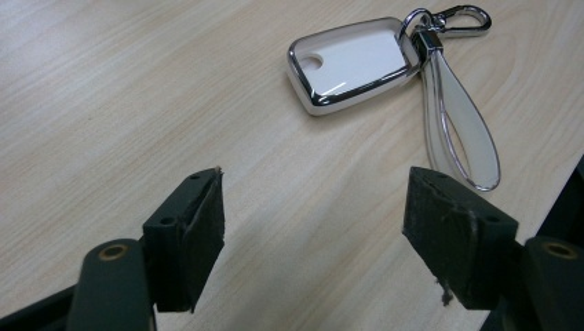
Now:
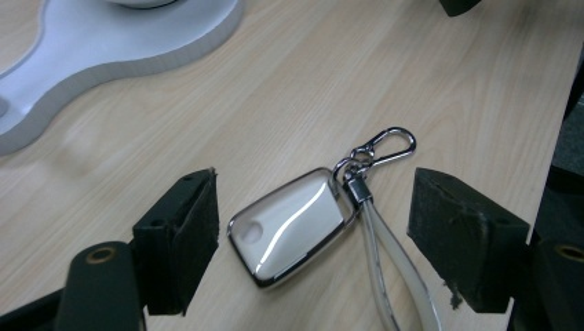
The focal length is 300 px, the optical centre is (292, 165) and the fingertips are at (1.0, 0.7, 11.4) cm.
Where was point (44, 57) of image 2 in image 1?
out of view
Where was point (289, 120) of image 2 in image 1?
out of view
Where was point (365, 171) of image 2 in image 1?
[436, 30]
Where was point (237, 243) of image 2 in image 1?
[300, 66]
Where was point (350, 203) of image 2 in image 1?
[416, 56]
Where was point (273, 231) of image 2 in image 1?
[333, 64]
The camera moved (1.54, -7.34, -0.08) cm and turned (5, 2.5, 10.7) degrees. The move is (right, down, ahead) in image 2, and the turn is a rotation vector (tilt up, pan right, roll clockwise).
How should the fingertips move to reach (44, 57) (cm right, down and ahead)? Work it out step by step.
In image 1: out of view, so can't triangulate
Estimated depth ≈ 22.2 cm
Right of the camera ≈ -18.5 cm
Down from the camera ≈ -8.1 cm
From the fingertips = (right, down, depth) − fingertips = (-18.5, -8.1, 22.2) − (1.0, 0.7, 11.4) = (-19.5, -8.8, 10.8) cm
Between the fingers? no
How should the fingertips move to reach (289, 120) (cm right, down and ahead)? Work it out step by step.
In image 1: out of view, so can't triangulate
Estimated depth ≈ 20.3 cm
Right of the camera = (x − centre x) × depth / focal length = (289 − 292) × 20.3 / 300 = -0.2 cm
Down from the camera = (y − centre y) × depth / focal length = (120 − 165) × 20.3 / 300 = -3.0 cm
From the fingertips = (right, down, depth) − fingertips = (-0.2, -3.0, 20.3) − (1.0, 0.7, 11.4) = (-1.2, -3.7, 8.9) cm
Between the fingers? no
